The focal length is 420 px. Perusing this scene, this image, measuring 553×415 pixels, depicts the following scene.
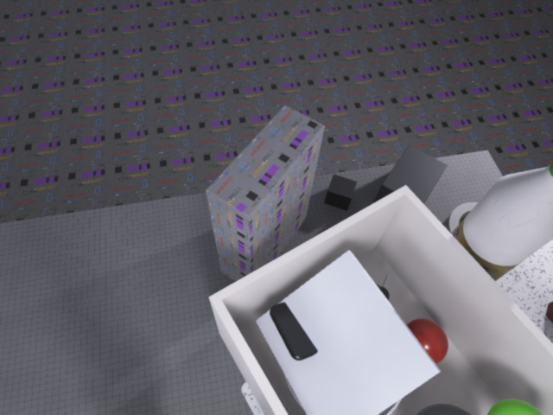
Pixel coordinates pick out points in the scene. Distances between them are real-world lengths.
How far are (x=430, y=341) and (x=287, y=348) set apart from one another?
0.669ft

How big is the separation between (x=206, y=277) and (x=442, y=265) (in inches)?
13.93

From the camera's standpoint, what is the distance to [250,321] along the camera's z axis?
61.8 cm

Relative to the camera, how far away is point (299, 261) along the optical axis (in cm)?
52.7

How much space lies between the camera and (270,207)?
50.0 cm

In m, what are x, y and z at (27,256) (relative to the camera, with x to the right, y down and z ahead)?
(-0.401, 0.079, 0.673)

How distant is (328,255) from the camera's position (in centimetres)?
58.2

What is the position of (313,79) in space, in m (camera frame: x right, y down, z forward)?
(0.181, -0.633, 2.061)

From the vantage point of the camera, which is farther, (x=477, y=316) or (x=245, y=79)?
(x=245, y=79)

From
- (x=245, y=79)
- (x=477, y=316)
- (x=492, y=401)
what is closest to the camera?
(x=477, y=316)

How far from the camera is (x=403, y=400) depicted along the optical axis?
584mm

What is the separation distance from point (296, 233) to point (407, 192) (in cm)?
21.8

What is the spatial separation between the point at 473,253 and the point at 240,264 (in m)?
0.310

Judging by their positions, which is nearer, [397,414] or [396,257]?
[397,414]

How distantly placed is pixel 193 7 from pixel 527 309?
225.1 cm

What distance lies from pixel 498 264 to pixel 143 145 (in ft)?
5.171

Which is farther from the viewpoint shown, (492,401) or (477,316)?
(492,401)

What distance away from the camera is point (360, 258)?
0.692 m

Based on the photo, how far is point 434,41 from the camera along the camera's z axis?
2246 mm

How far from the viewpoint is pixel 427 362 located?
18.03 inches

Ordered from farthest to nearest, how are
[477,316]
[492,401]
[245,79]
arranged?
[245,79], [492,401], [477,316]

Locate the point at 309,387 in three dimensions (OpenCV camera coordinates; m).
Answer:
(0.040, 0.215, 0.499)

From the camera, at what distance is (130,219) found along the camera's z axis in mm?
715
